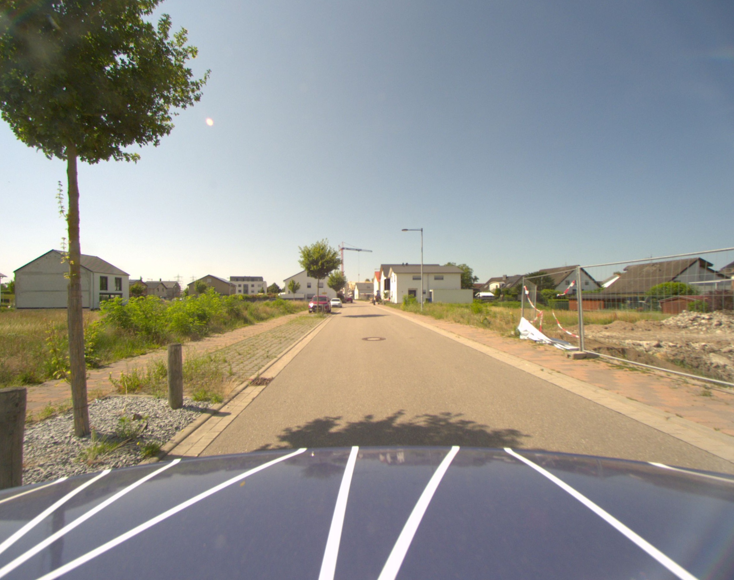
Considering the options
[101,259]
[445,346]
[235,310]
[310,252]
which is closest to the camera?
[445,346]

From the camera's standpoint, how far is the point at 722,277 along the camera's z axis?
2199 inches

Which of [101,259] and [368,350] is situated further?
[101,259]

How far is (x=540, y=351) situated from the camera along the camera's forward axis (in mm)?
8072

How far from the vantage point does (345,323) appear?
17.8m

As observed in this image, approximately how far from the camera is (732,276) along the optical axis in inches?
1823

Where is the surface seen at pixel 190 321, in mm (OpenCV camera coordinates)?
(-6551, 1187, 10711)

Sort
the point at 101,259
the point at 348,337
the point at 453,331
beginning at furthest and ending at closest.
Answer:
the point at 101,259 > the point at 453,331 > the point at 348,337

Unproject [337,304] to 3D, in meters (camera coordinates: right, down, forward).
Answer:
(-4.59, 2.25, 45.61)

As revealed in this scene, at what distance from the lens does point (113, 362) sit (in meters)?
6.65

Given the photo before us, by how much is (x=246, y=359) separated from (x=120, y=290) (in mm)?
61030

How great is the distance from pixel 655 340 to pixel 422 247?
1427cm

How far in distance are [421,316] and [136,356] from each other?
55.9 ft

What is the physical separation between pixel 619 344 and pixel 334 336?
389 inches

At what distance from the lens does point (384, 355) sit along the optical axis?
8206 mm

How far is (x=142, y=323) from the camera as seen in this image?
9847 millimetres

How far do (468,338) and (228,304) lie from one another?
11727 millimetres

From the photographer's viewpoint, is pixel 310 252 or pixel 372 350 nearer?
pixel 372 350

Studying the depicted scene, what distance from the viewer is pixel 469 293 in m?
52.3

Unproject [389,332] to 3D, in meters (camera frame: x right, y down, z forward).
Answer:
(0.97, 1.87, 13.13)

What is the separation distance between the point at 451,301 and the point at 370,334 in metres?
42.0

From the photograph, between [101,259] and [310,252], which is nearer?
[310,252]

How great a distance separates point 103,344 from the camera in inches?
283
